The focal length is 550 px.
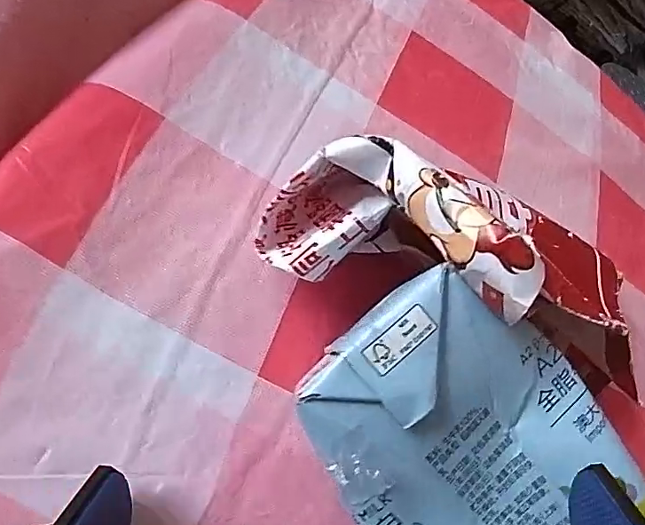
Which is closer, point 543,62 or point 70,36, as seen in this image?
point 70,36

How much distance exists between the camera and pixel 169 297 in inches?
5.34

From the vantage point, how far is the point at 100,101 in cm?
14.7

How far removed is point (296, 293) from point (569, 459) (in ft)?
0.275

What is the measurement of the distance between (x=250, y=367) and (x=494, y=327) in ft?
0.206

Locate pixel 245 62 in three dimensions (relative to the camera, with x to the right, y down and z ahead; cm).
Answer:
(-2.6, -6.8, 17.6)

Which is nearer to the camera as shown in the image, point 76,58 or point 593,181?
point 76,58

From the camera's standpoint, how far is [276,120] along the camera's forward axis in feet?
0.565

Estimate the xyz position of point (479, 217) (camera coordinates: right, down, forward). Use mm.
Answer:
(30, -9, 102)

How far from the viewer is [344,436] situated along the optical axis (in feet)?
0.333

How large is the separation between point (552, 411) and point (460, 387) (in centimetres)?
2.6

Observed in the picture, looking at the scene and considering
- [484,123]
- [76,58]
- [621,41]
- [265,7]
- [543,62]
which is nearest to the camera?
[76,58]

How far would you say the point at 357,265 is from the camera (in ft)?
0.536

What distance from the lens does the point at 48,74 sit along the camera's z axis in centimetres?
14.1

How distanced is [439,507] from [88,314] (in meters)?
0.094

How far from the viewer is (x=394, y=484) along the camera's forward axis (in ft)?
0.342

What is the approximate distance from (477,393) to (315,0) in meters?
0.167

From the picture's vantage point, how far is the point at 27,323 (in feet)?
0.384

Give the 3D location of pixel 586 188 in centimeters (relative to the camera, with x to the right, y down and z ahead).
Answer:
(12.1, -3.6, 23.0)

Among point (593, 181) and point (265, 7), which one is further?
point (593, 181)

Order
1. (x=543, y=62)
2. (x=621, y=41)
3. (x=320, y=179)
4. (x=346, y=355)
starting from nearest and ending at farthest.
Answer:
(x=346, y=355) → (x=320, y=179) → (x=543, y=62) → (x=621, y=41)

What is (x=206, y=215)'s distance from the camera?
0.489ft

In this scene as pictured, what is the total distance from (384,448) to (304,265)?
5.1 cm
